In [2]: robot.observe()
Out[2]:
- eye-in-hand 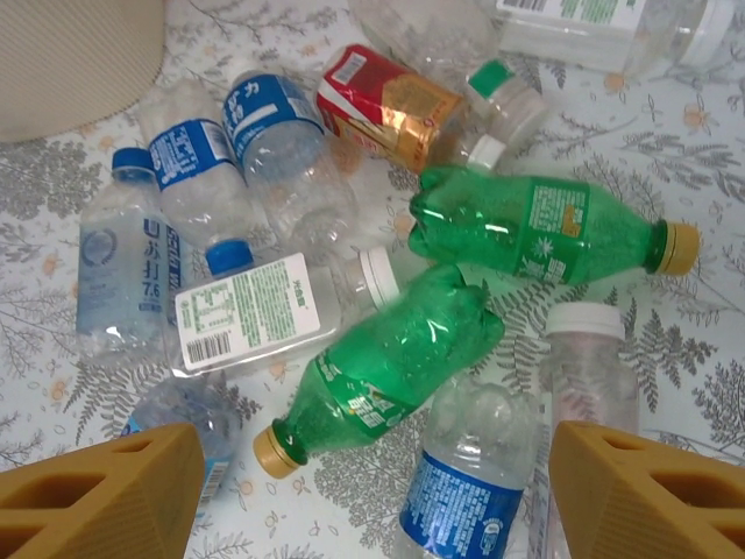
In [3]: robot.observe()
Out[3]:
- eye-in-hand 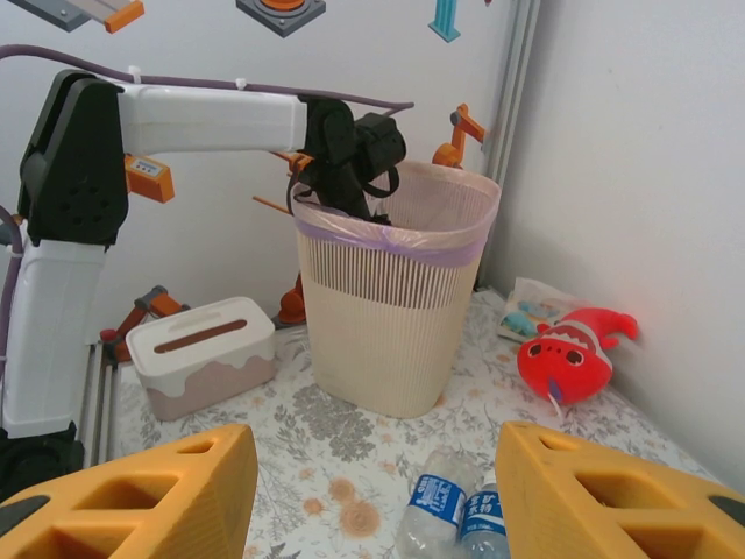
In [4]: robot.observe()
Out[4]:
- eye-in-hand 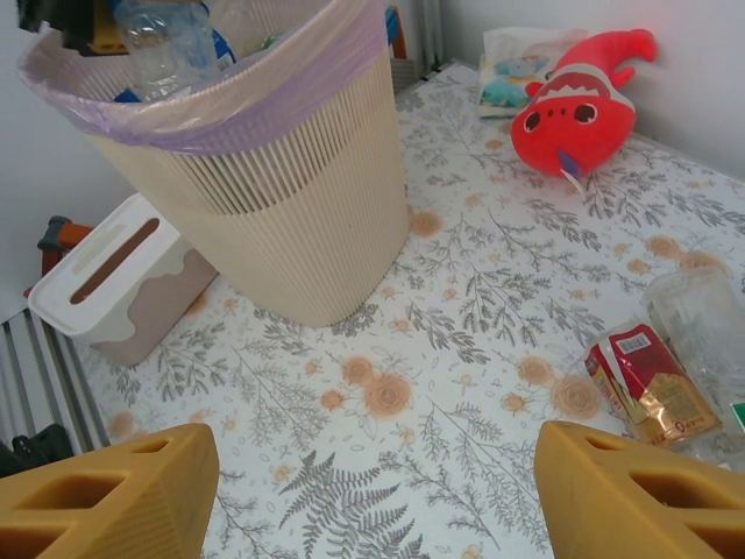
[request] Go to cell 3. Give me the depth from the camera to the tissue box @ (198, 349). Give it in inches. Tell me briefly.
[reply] Approximately 24.5in.
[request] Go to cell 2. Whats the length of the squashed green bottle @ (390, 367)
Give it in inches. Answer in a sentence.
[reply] That's around 5.7in.
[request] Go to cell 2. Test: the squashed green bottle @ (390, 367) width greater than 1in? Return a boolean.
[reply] True
